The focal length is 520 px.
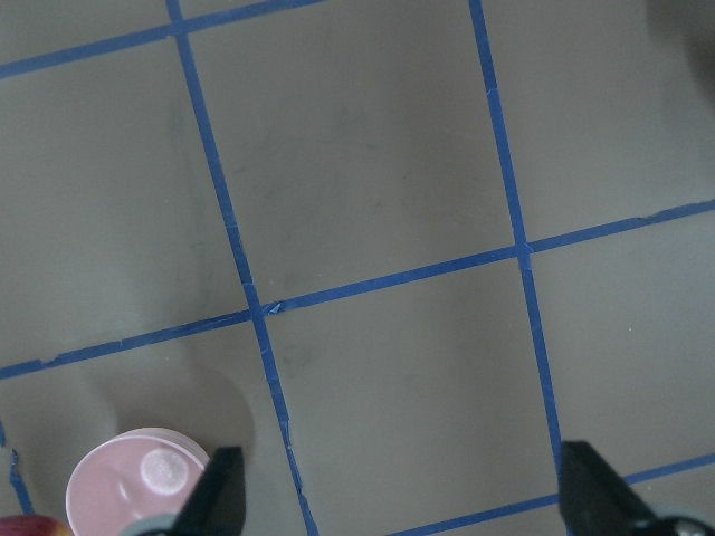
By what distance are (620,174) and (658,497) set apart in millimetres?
306

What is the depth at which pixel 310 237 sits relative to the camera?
436 millimetres

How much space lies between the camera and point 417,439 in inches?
18.38

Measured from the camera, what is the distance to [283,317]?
0.445 metres

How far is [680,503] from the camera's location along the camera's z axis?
48.9 centimetres

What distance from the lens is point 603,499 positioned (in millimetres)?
119

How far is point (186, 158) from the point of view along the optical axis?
0.422 m

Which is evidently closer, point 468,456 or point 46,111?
point 46,111

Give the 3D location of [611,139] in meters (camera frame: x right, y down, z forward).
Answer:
(0.212, -0.110, 0.435)

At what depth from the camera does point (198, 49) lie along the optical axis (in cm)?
41.1

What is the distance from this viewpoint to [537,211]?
1.449 ft

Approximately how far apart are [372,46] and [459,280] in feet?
0.676

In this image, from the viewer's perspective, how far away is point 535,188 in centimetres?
43.9

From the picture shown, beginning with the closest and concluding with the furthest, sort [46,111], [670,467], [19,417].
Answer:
1. [46,111]
2. [19,417]
3. [670,467]

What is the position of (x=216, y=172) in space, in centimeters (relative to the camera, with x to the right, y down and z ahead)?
(-11.7, -8.0, 42.5)

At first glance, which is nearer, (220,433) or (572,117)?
(572,117)

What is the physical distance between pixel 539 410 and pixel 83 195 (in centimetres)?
43.3

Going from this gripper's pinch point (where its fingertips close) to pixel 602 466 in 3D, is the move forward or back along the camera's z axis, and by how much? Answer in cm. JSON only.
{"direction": "back", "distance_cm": 3.2}

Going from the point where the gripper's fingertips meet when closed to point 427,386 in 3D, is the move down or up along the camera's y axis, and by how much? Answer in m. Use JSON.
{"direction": "down", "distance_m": 0.046}

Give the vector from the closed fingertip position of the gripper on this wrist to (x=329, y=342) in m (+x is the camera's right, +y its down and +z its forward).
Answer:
(-0.038, 0.005, 0.290)

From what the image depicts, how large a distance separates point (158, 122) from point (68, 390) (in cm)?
24.2

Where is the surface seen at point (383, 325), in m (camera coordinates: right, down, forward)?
(0.021, 0.048, 0.450)

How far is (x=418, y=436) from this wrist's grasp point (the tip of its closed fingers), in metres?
0.322

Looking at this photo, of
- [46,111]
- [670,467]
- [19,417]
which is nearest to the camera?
[46,111]

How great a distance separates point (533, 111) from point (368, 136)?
13.9 centimetres

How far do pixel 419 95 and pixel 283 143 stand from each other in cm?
11.8
